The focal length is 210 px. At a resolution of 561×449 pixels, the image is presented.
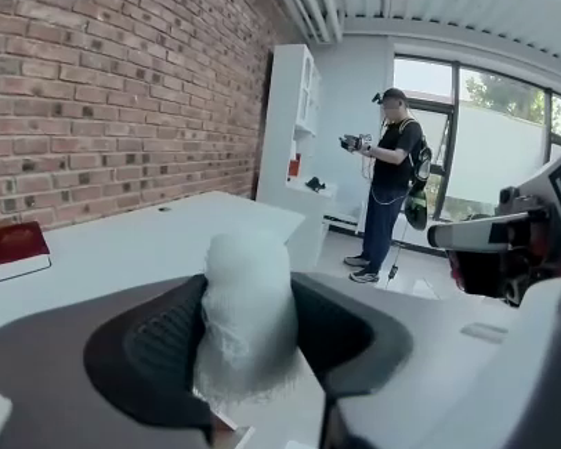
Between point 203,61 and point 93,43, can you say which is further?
point 203,61

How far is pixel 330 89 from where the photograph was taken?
2.347m

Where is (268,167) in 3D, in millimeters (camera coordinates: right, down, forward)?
(-92, -463, 1665)

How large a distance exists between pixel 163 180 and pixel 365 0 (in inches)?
114.41

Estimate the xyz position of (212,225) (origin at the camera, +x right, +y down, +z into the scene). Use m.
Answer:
(-0.274, 0.012, 0.819)

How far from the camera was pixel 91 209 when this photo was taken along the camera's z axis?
58.3 cm

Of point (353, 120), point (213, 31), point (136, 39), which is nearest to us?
point (136, 39)

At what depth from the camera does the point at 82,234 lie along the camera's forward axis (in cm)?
51.4

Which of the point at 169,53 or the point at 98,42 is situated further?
the point at 169,53

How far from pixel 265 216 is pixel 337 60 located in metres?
2.539

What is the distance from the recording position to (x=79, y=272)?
15.10 inches

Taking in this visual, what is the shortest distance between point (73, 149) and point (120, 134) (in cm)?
18.9

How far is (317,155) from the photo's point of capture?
2.677 metres

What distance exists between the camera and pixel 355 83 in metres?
2.250

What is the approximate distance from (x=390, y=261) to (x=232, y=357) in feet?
8.756

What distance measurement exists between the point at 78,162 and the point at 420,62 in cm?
378.0

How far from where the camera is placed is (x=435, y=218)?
2721mm

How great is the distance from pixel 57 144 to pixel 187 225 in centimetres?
54.4

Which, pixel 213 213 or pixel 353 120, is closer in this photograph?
pixel 213 213

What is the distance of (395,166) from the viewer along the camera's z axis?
146.6cm

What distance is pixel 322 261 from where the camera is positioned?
7.180 feet

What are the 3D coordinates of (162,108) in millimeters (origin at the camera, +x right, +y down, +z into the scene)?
(-506, -485, 707)

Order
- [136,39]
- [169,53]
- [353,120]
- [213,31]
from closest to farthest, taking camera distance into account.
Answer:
[136,39], [169,53], [213,31], [353,120]
